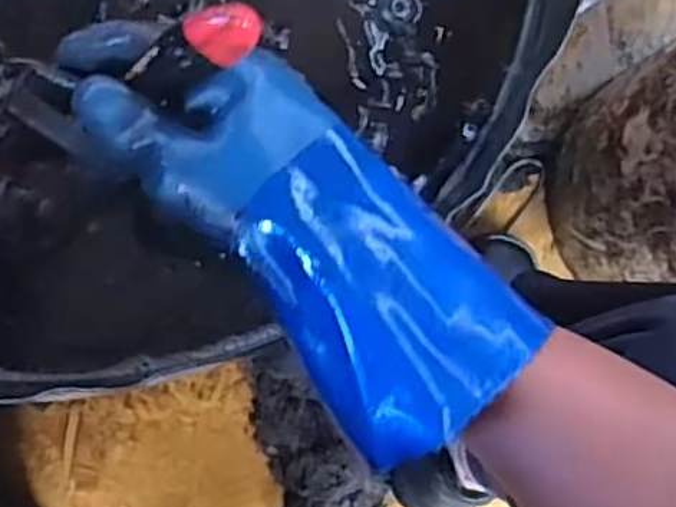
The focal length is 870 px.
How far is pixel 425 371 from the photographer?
32.4cm

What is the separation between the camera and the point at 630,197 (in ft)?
2.119

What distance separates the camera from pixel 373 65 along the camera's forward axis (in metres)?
0.506

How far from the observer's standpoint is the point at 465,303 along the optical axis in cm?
33.3

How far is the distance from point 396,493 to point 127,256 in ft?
1.265

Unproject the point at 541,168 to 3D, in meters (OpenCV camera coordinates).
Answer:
(0.191, -0.080, 0.812)

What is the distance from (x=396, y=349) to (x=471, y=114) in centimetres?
23.2

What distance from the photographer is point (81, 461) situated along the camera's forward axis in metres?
0.759

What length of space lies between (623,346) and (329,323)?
14.0cm

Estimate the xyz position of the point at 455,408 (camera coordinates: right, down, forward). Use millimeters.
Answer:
(42, 55, 320)

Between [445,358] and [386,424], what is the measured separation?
0.032 metres

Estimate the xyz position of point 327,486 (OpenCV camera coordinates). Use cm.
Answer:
(-0.9, 19.7, 76.1)

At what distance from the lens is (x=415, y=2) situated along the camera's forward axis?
1.692ft

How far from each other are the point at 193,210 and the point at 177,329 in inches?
6.38

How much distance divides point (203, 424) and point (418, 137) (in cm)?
38.4

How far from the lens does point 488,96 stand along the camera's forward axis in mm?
520

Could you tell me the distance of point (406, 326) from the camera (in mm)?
328

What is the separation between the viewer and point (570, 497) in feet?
1.092
